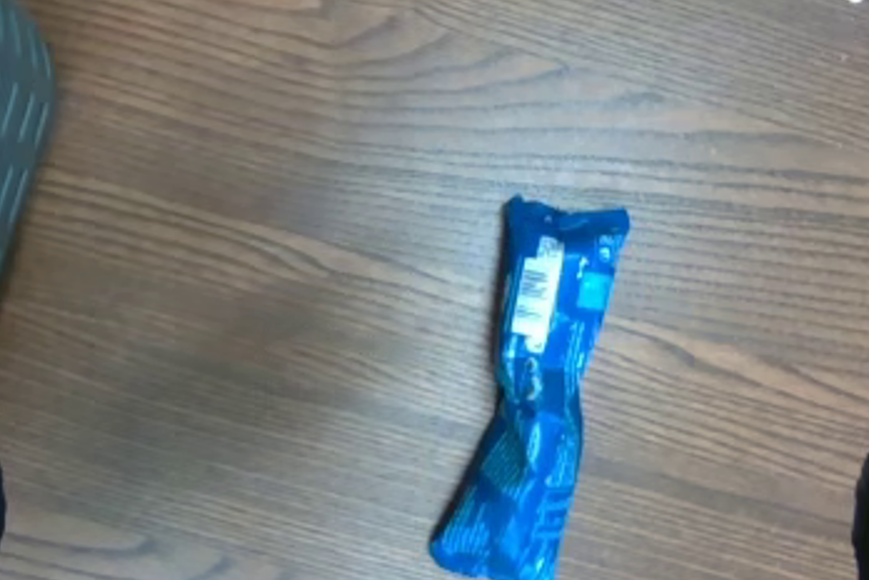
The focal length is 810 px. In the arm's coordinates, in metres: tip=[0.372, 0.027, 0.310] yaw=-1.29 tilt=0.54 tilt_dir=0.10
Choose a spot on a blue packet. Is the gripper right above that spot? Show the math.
Blue packet: pixel (500, 533)
Going straight down, the gripper lands at: (351, 306)
Error right in the picture ≈ 0.071 m
Error up in the picture ≈ -0.105 m
Picture right, in the arm's axes = (cos(yaw), sin(yaw)) = (cos(-1.29), sin(-1.29)) = (0.277, -0.961)
Picture up, in the arm's axes = (-sin(yaw), cos(yaw)) = (0.961, 0.277)
Move = error right × picture right + error up × picture up = 0.071 × (0.277, -0.961) + (-0.105) × (0.961, 0.277) = (-0.081, -0.097) m
Target = tip + move = (0.372, 0.027) + (-0.081, -0.097) = (0.291, -0.070) m
Distance to move = √((-0.081)² + (-0.097)²) = 0.126 m
Lined up (within 0.02 m)? 0.126 ≥ 0.02, so no
